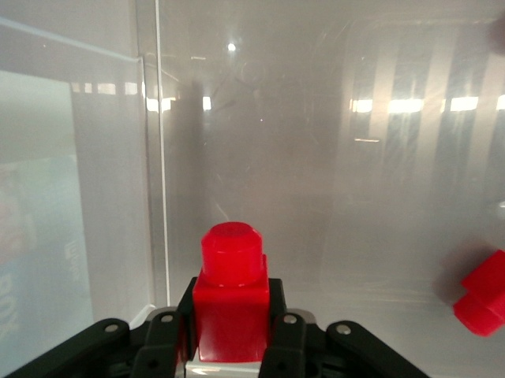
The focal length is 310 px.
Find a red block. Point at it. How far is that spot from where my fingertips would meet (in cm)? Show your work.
Where the fingertips would meet: pixel (235, 307), depth ~ 16.4 cm
Red block: pixel (232, 290), depth ~ 12.3 cm
Forward = object depth - fingertip depth = 12.3 - 16.4 = -4.1 cm
Right of the fingertips ~ 0.1 cm
Down from the fingertips ~ -2.3 cm
Distance = sqrt(forward**2 + right**2 + down**2) = sqrt((-4.1)**2 + 0.1**2 + (-2.3)**2) = 4.7 cm
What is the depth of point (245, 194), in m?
0.22
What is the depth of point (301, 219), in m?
0.23
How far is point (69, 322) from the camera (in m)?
0.26
